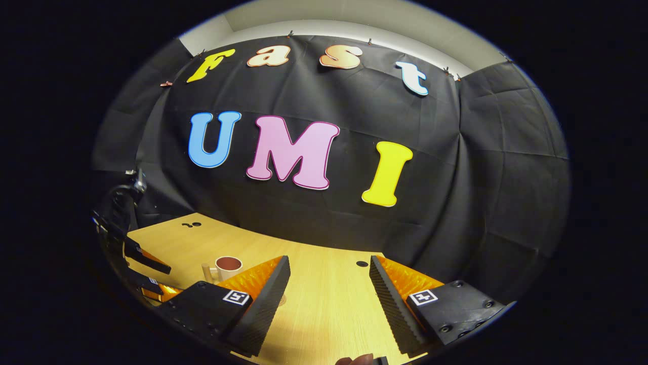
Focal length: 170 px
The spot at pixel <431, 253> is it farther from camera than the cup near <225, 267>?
yes

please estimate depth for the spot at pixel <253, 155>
~65.0 centimetres

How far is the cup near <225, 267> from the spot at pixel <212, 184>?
~52.2 centimetres

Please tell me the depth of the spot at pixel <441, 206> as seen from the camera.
~68.7 centimetres

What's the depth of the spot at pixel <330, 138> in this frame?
~63.8 centimetres

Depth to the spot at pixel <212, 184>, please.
~68.1 centimetres

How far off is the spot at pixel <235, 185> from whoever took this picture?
~68.3 centimetres

